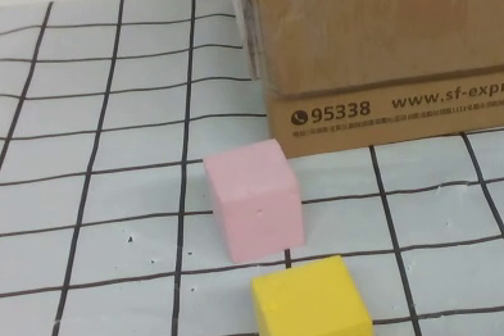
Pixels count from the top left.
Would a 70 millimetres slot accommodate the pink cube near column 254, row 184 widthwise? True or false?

true

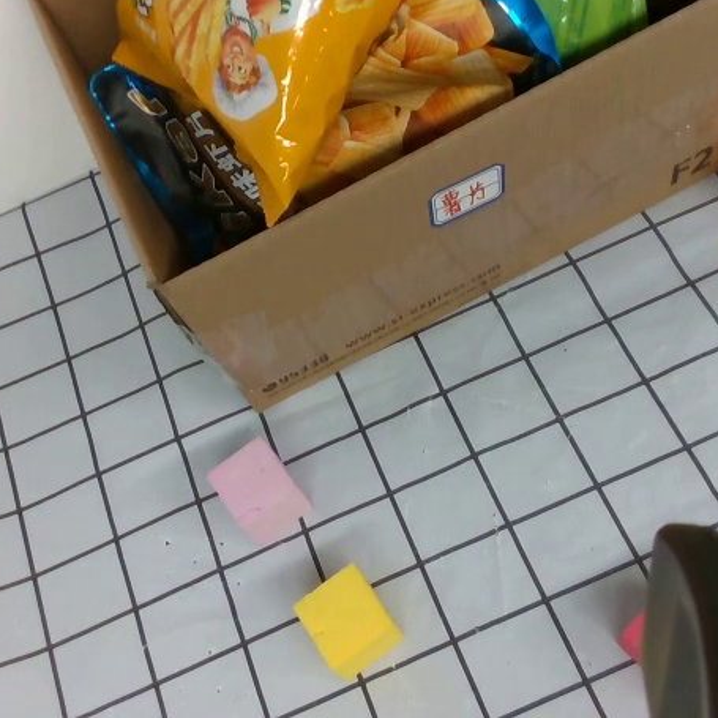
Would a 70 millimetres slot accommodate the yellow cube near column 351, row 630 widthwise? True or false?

true

